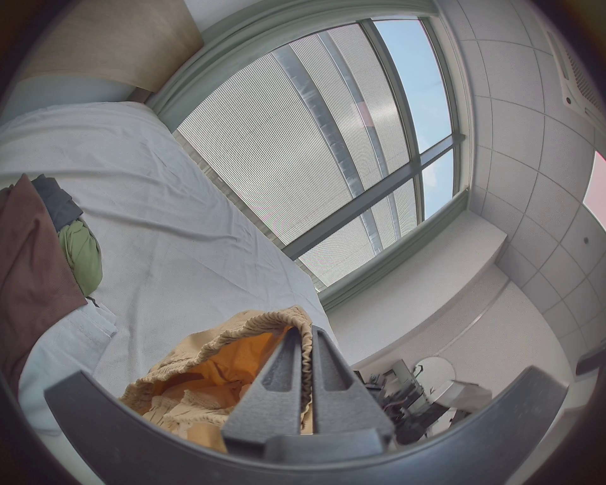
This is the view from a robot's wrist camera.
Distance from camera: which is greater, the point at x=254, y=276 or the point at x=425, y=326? The more distant is the point at x=425, y=326.
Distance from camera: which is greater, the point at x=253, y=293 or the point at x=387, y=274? The more distant is the point at x=387, y=274.
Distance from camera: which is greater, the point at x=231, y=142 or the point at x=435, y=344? The more distant is the point at x=435, y=344.
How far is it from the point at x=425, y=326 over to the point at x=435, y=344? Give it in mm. roughly 388 mm
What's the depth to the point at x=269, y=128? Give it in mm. Approximately 961 mm.
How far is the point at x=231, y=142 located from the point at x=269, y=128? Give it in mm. Roughly 273 mm.
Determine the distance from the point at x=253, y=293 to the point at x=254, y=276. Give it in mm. Best guess: 104 mm.
